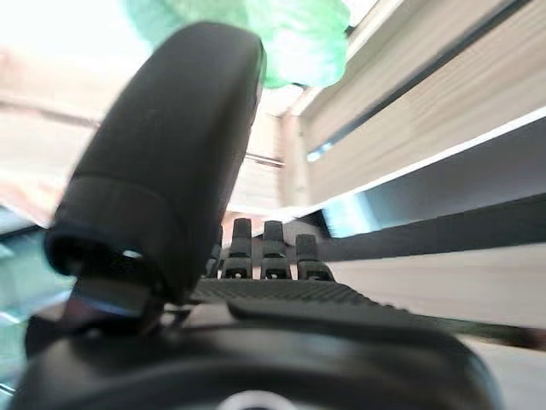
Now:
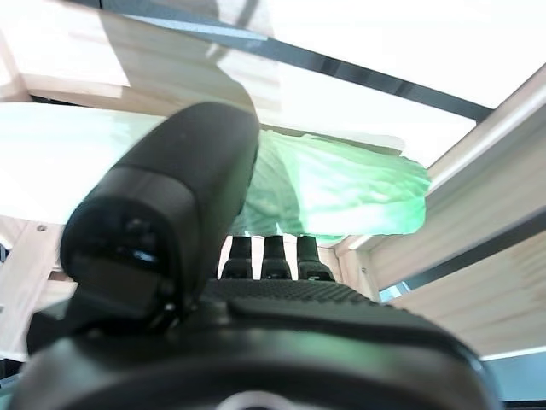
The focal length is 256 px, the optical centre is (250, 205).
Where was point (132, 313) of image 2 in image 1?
on the gripper
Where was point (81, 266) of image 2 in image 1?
on the gripper
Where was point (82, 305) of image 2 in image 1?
on the gripper
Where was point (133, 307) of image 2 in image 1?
on the gripper
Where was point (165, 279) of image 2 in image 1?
on the gripper
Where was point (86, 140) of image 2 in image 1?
out of view
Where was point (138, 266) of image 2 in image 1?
on the gripper
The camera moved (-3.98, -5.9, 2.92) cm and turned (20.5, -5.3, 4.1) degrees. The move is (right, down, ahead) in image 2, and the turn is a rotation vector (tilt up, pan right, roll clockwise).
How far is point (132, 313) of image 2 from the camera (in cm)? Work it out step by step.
Match in image 1: it moves with the camera, so can't triangulate
Estimated depth: about 4.8 cm
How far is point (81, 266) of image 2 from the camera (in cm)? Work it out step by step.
Match in image 1: it moves with the camera, so can't triangulate
Estimated depth: about 5.1 cm
